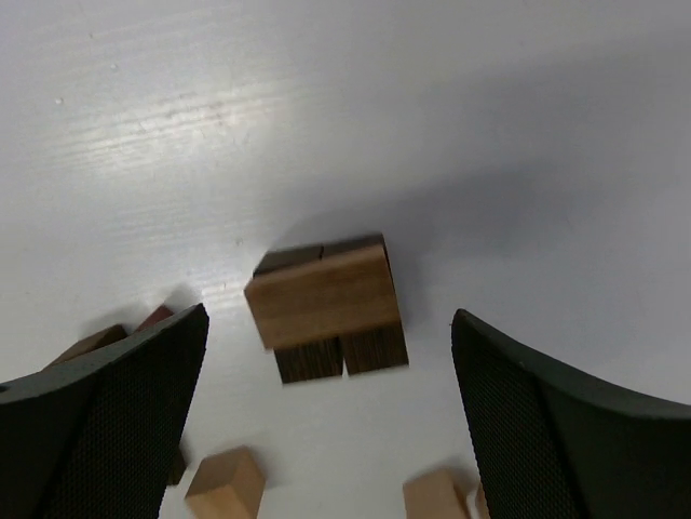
### Suppose the planner mirrors the frame horizontally. Which side, left or right, holds the wide mid-brown wood block at 227,489?
right

### If this photo were flipped left-to-right, would the lighter brown long block at 339,294 be to the right or left of the wide mid-brown wood block at 227,489?
left

### Suppose the image were accidentally flipped horizontally. Would the dark brown block at 313,361 then show up to the left or right of the light tan block at 433,494?
right

### Sorting the dark brown block at 313,361 and the light tan block at 433,494 by pixel row counted from the top, smallest first, which ends up first in the list: the dark brown block at 313,361 or the light tan block at 433,494?
the dark brown block

